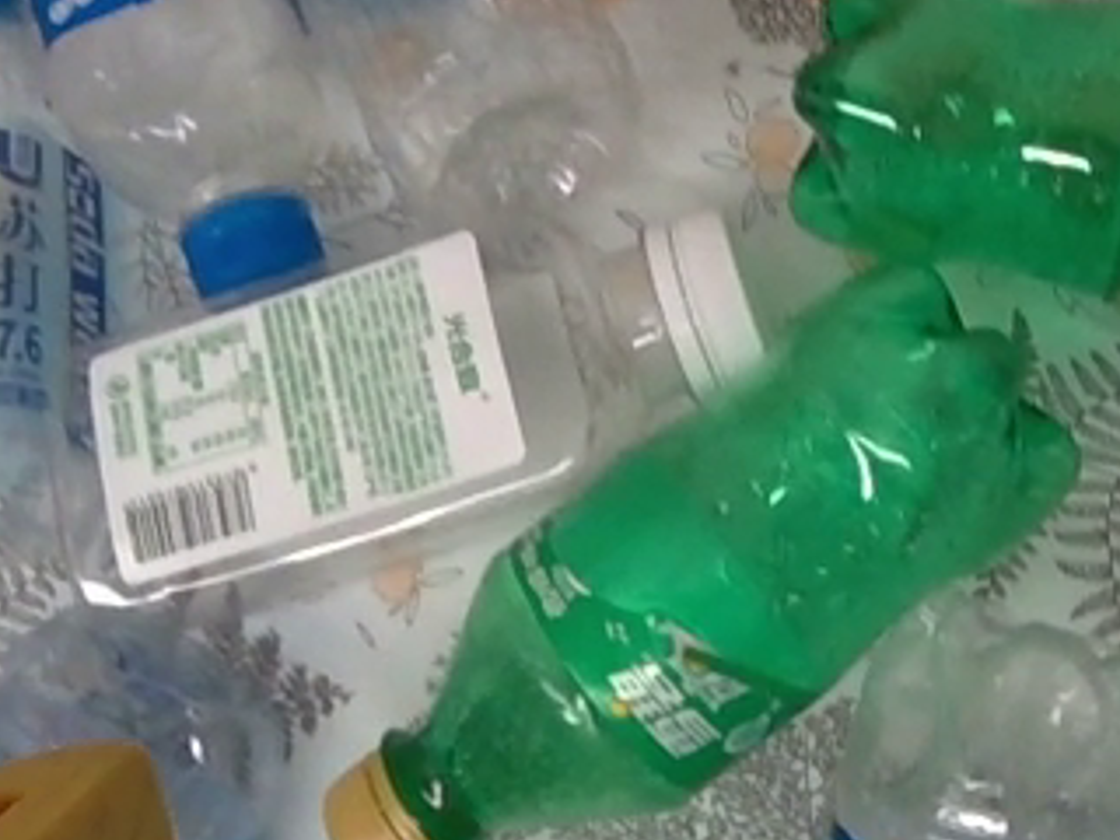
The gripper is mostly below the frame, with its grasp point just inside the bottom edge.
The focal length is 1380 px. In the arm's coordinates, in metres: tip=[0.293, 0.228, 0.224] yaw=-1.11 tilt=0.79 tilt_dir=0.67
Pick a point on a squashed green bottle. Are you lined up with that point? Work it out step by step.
Squashed green bottle: pixel (736, 575)
Spot straight below the gripper: (883, 770)
Gap right in the image: about -0.024 m
Gap up in the image: about 0.034 m
Image right, in the arm's axes = (cos(yaw), sin(yaw)) = (cos(-1.11), sin(-1.11)) = (0.445, -0.896)
Image up, in the arm's axes = (-sin(yaw), cos(yaw)) = (0.896, 0.445)
Move = gap right * image right + gap up * image up = -0.024 * (0.445, -0.896) + 0.034 * (0.896, 0.445) = (0.020, 0.037) m
Target = tip + move = (0.293, 0.228) + (0.020, 0.037) = (0.313, 0.265) m
Length of the move = sqrt(0.020^2 + 0.037^2) = 0.042 m
Lined up (within 0.02 m)? 0.042 >= 0.02, so no
